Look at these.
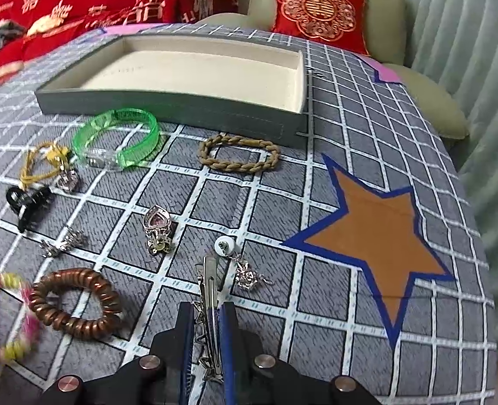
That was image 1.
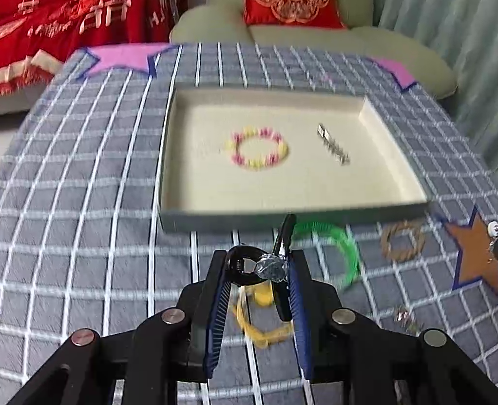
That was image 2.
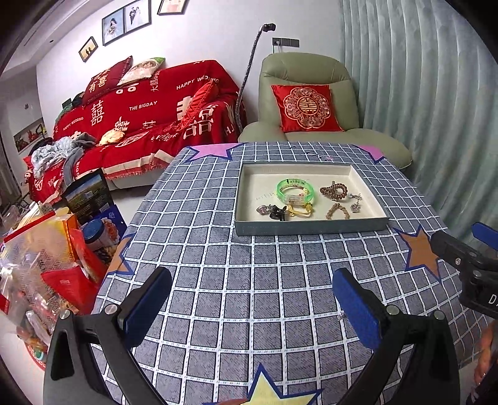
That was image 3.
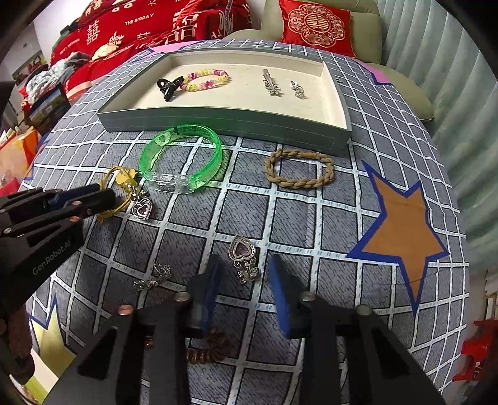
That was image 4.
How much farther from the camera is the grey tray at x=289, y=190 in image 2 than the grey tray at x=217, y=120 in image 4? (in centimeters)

16.2

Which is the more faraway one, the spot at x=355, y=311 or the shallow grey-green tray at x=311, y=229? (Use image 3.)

shallow grey-green tray at x=311, y=229

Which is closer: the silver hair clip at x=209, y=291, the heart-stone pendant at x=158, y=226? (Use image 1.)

silver hair clip

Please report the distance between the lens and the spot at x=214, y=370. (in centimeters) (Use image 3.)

16.7

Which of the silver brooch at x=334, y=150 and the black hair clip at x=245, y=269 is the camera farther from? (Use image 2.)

silver brooch

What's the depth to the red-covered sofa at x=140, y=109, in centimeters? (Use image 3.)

136.6

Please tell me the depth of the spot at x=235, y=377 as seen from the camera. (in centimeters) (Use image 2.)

20.5

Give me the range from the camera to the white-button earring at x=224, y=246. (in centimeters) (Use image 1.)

15.7

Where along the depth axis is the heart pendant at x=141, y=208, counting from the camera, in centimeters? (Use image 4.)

14.2

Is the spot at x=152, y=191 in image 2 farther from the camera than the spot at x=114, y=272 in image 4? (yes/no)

yes

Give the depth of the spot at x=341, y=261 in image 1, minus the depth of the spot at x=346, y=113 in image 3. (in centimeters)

-97.7

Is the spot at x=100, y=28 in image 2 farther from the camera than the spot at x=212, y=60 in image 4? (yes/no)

yes

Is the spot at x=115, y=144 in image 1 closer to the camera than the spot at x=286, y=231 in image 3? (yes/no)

yes

